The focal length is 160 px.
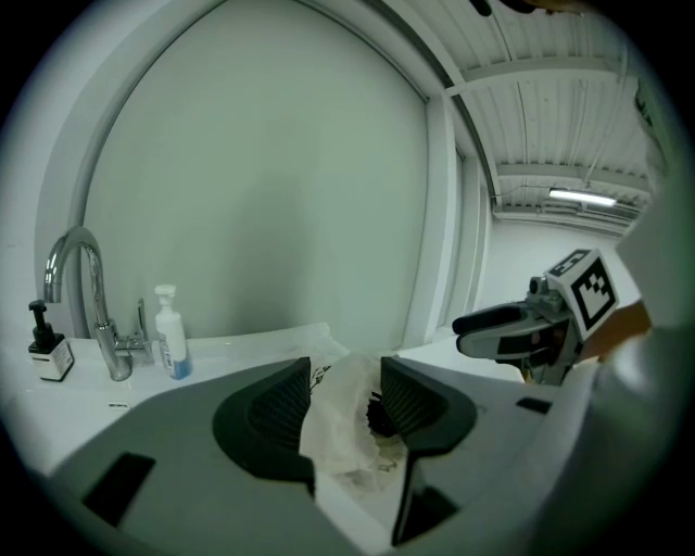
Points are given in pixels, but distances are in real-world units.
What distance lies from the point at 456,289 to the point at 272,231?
6.910 ft

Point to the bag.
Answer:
(339,429)

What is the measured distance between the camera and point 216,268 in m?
0.399

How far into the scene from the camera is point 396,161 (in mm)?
828

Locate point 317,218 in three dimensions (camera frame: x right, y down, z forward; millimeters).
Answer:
(-116, -220, 585)

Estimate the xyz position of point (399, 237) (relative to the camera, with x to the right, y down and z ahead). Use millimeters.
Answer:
(299, -240, 932)

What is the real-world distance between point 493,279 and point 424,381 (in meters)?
4.644

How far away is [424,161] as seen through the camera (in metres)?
1.033

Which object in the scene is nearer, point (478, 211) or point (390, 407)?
point (390, 407)

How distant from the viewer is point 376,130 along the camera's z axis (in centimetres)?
69.4

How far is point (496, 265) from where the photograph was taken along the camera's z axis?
10.275 feet

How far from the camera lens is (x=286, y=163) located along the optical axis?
0.471 meters

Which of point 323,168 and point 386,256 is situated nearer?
point 323,168

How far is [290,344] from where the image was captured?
0.415 meters

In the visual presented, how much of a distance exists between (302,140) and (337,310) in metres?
0.697

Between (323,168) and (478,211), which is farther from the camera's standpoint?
(478,211)

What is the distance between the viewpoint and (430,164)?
104.9 cm

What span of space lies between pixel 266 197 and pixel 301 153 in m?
0.215
